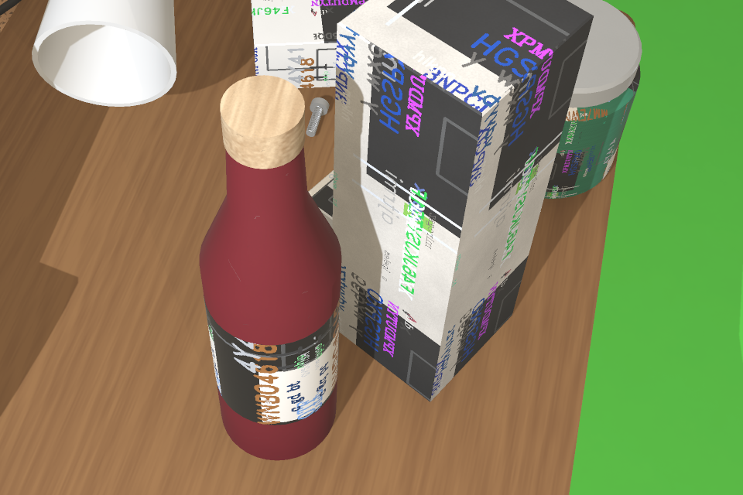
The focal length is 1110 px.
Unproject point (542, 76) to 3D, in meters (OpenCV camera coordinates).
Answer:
(0.067, -0.067, 0.434)

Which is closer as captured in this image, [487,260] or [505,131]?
[505,131]

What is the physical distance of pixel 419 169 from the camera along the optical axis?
45.6 centimetres

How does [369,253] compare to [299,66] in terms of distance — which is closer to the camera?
[369,253]

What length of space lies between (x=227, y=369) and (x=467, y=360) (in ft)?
0.498

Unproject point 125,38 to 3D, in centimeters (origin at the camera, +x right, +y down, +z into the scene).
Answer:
(-14.2, -12.1, 64.6)

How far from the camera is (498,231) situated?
1.662 ft

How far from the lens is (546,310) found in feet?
2.052

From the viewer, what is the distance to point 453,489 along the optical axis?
56.1 centimetres

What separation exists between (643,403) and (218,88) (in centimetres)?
87.5

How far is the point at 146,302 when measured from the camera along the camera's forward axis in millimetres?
617

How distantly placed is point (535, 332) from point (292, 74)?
0.228 meters

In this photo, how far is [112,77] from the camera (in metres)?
0.637

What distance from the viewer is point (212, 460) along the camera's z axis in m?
0.564

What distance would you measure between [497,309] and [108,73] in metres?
0.258

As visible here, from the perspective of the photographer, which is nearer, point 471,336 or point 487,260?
point 487,260

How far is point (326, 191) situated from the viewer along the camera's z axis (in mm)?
578
